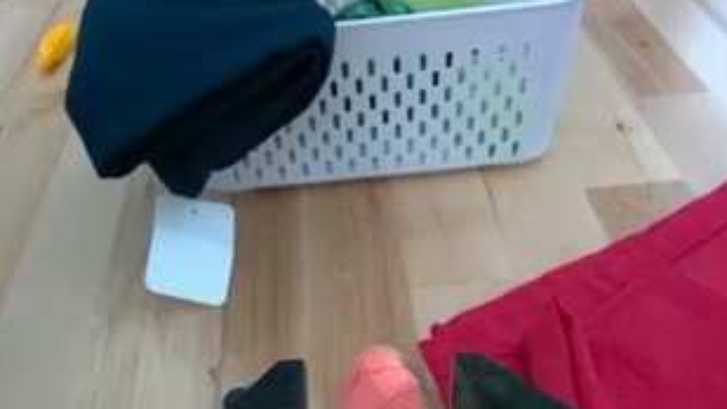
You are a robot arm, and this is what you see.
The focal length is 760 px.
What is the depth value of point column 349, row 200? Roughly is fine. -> 37 centimetres from the camera.
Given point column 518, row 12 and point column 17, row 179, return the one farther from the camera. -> Point column 17, row 179 sits farther back.
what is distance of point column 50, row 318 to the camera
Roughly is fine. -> 31 centimetres from the camera.
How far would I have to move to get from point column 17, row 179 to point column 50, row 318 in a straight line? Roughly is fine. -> It's about 12 centimetres.
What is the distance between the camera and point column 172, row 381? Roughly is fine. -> 28 centimetres.
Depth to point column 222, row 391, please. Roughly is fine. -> The depth is 28 centimetres.
